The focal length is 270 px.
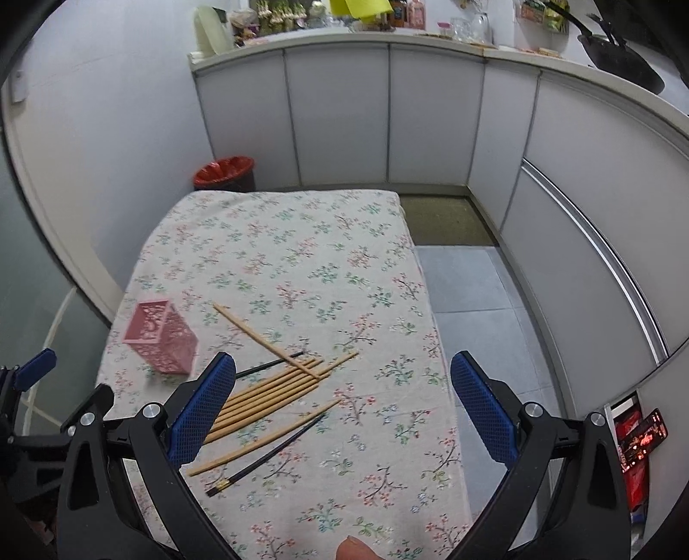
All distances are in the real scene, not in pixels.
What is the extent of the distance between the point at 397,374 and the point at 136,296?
0.53 m

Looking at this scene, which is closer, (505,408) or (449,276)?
(505,408)

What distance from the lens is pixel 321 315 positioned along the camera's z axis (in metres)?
0.41

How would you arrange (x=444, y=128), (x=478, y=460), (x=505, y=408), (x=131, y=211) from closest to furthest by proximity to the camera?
(x=505, y=408)
(x=478, y=460)
(x=131, y=211)
(x=444, y=128)

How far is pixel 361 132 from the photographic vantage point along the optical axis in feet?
3.22

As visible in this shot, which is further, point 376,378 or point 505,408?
point 376,378

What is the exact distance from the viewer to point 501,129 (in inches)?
28.98

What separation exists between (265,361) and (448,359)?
20.29 inches

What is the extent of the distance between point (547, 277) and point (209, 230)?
3.033 ft

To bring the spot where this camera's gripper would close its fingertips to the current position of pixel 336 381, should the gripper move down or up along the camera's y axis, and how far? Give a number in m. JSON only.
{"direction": "down", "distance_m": 0.095}

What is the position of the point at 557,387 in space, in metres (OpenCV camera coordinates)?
(0.631, 0.313, 0.552)

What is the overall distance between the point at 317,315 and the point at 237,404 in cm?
18.2

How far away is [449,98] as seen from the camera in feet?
2.73

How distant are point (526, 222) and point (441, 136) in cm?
53.7

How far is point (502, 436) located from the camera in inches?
2.44

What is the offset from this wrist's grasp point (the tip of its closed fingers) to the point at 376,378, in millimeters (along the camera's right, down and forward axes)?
(41, 91, 204)

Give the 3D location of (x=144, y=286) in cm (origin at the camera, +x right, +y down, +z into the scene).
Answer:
(-43.3, 1.1, 45.5)

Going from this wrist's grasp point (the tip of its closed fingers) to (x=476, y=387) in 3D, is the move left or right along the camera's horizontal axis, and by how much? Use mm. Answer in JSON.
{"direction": "right", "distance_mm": 48}

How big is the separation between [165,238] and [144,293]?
15.8cm

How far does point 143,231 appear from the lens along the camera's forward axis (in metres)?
0.64

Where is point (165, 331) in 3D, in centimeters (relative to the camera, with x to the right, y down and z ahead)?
(-24.0, 6.7, 29.2)

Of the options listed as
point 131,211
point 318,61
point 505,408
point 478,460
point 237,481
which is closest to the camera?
point 505,408

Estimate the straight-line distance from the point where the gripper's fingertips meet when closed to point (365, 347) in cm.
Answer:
24.5

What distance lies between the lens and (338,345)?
1.219 ft

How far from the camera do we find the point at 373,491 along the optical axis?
0.23 m

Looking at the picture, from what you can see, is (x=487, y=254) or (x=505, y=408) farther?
(x=487, y=254)

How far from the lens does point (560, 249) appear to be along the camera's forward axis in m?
0.54
